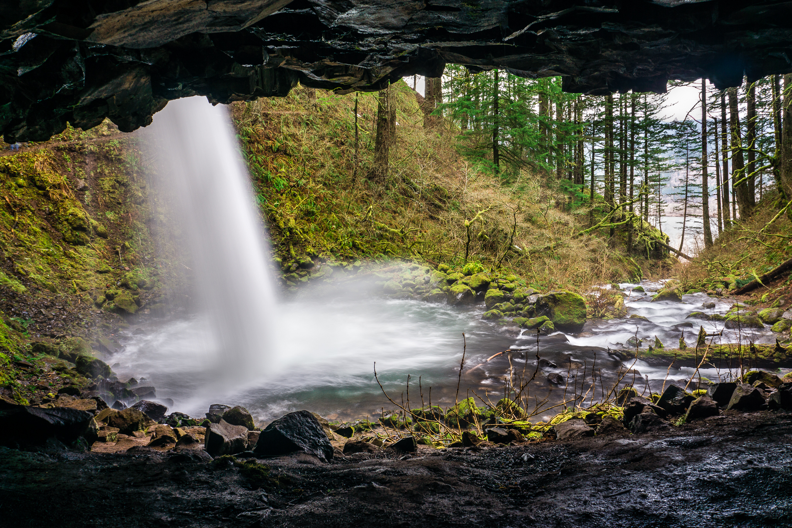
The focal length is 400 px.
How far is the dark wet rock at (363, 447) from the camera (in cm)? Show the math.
Edges: (342, 450), (379, 448)
Real span: about 35.8 cm
Apparent span = sqrt((379 - 342)^2 + (450 - 448)^2) = 37 px
Distance = focal length * real span / apparent span = 400 * 35.8 / 37 = 387.0 cm
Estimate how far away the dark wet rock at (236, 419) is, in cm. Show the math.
Edges: (222, 416), (254, 426)
Real span: about 39.2 cm
Apparent span = sqrt((254 - 222)^2 + (426 - 416)^2) = 34 px
Distance = focal length * real span / apparent span = 400 * 39.2 / 34 = 461.2 cm
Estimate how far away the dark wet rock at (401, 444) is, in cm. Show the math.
Edges: (388, 446), (416, 444)
Real span: about 26.1 cm
Apparent span = sqrt((416 - 388)^2 + (446 - 444)^2) = 28 px
Distance = focal length * real span / apparent span = 400 * 26.1 / 28 = 372.9 cm
